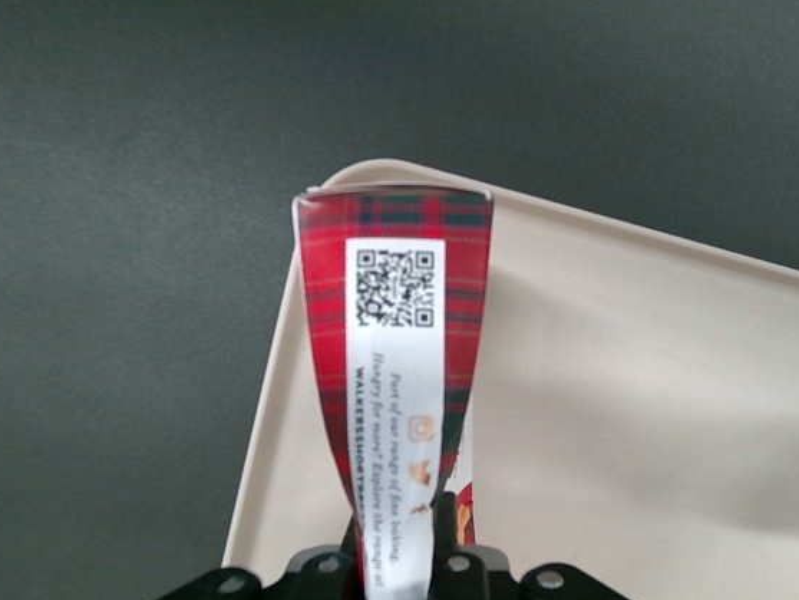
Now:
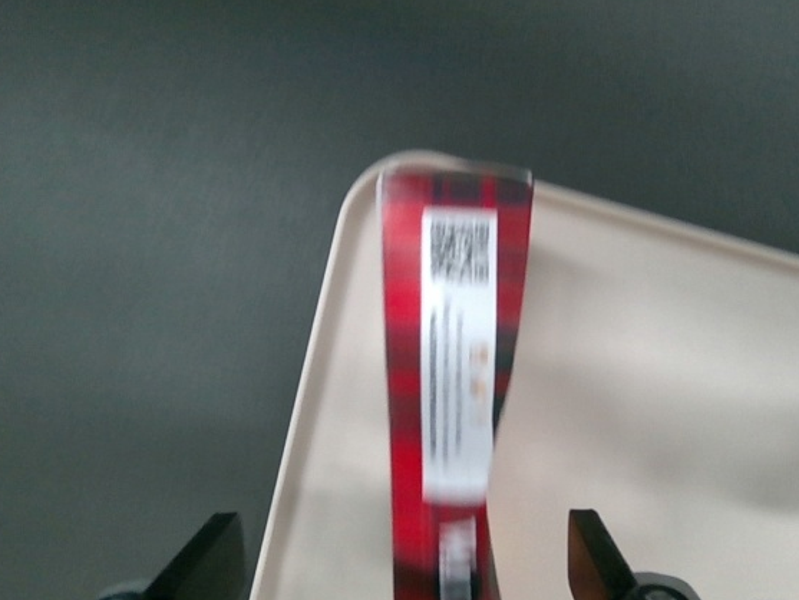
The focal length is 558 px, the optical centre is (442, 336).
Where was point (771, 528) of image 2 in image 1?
[762, 551]
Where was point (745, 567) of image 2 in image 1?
[737, 594]
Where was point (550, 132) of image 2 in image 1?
[519, 141]
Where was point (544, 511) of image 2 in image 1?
[524, 540]
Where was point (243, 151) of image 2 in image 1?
[195, 163]
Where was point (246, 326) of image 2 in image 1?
[200, 349]
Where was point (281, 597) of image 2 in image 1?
out of view
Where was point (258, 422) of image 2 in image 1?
[215, 453]
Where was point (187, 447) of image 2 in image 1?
[136, 481]
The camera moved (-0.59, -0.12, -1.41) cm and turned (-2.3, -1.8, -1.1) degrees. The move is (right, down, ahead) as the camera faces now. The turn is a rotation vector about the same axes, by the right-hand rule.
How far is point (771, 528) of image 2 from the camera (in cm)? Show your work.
Match in image 1: (762, 551)
Lens distortion: small
Corrected for the turn = (762, 551) rotated by (2.3, 1.8, 1.1) degrees = (777, 536)
Disparity in y = 536 − 528 = 8 px, too small to triangulate
Estimated depth ≈ 26.7 cm
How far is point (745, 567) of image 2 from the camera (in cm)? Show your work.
Match in image 1: (737, 594)
Lens distortion: small
Corrected for the turn = (737, 594) rotated by (2.3, 1.8, 1.1) degrees = (749, 577)
Disparity in y = 577 − 567 = 10 px
Pixels from centre = 577 − 336 = 241 px
Depth = (focal length × move down − pixels from centre × move ahead) ÷ disparity = (558 × (-0.12) − 241 × (-1.41)) ÷ 10 = (-66.96 − (-339.81)) ÷ 10 = 272.85 ÷ 10 = 27.3 cm
